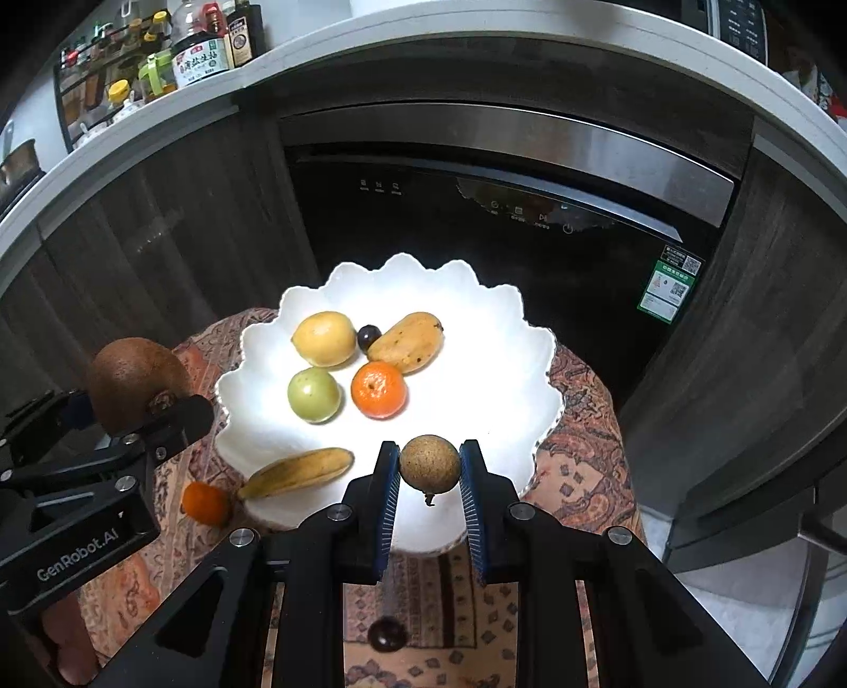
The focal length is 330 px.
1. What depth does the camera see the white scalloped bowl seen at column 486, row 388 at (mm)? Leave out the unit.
288
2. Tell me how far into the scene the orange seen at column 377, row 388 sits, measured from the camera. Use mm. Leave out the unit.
263
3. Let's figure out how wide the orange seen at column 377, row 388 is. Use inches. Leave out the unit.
1.8
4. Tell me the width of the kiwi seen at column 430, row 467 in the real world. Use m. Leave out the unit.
0.021
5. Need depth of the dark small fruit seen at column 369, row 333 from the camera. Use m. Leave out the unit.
0.315
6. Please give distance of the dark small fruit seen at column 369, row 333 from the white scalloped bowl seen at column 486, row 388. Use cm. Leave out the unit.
12.4
